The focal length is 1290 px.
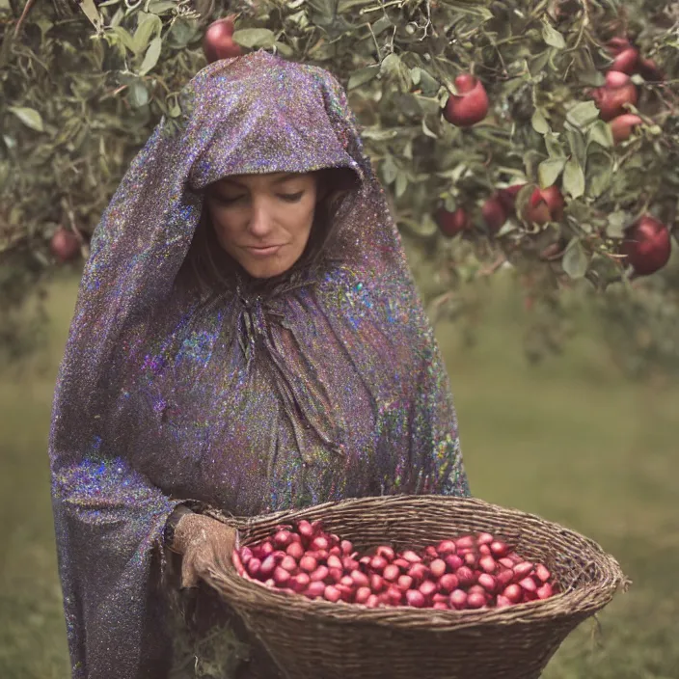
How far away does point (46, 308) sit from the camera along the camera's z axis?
12867 millimetres

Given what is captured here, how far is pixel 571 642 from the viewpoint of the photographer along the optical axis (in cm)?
545

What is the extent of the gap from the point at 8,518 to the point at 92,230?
4.28 m

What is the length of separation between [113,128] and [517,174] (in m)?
1.14

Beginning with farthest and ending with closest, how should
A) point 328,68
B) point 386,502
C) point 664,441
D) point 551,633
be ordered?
point 664,441 → point 328,68 → point 386,502 → point 551,633

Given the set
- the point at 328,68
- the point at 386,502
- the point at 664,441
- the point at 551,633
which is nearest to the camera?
the point at 551,633

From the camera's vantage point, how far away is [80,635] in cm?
284

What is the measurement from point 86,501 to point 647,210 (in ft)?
5.44

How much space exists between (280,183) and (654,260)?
1.11m

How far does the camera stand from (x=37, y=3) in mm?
2961

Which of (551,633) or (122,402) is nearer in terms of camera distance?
(551,633)

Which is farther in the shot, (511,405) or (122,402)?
(511,405)

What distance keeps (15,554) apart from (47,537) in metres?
0.38

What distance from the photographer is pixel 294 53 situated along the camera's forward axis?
312 cm

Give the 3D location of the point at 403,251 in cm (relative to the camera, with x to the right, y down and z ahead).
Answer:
(15, -21, 304)

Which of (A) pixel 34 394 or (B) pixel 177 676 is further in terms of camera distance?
(A) pixel 34 394

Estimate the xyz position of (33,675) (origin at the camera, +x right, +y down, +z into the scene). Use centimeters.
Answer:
(-115, 126, 484)

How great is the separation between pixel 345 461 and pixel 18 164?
59.9 inches

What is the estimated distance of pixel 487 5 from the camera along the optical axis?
9.75 feet

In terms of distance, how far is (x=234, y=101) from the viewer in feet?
8.60

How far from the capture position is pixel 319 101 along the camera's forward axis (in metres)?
2.71

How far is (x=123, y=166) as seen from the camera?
378 centimetres

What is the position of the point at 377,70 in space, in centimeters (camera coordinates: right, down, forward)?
(9, -60, 288)
